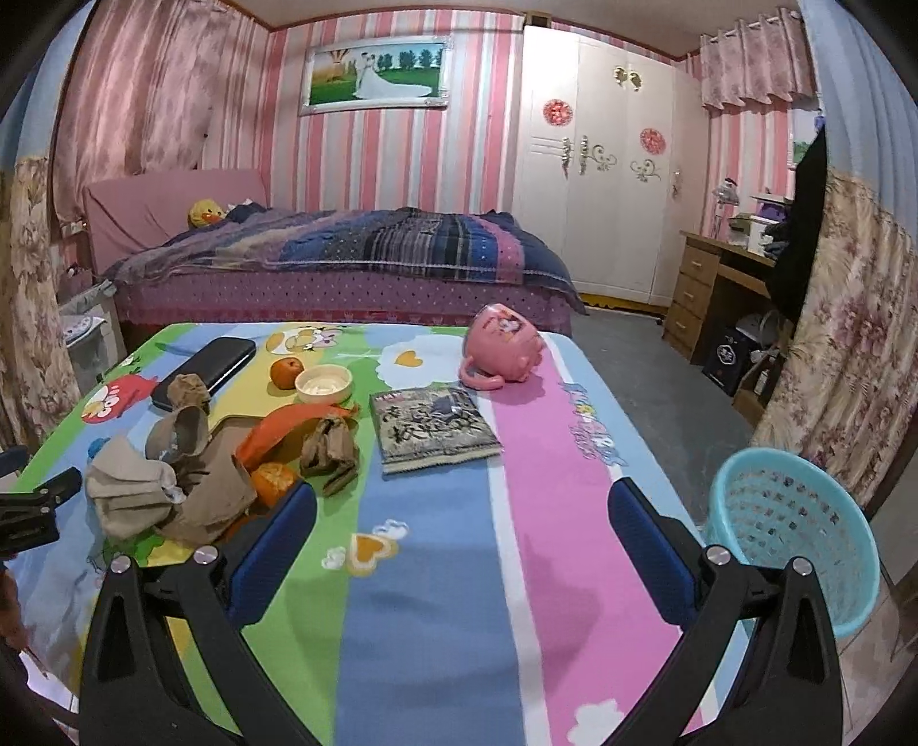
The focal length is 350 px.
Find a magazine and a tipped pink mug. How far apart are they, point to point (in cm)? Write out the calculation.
Magazine: at (433, 427), depth ≈ 29.9 cm
Tipped pink mug: at (505, 347), depth ≈ 37.6 cm
Difference across the image ≈ 10.3 cm
Depth difference = 37.6 - 29.9 = 7.7 cm
Distance = √(difference across the image² + depth difference²) = √(10.3² + 7.7²) = 12.9 cm
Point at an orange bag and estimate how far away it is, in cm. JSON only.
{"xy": [287, 424], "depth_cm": 24.2}
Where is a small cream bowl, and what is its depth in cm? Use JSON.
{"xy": [324, 384], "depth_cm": 35.8}
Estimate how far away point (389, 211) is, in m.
2.419
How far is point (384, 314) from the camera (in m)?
1.146
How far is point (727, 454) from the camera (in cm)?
106.1
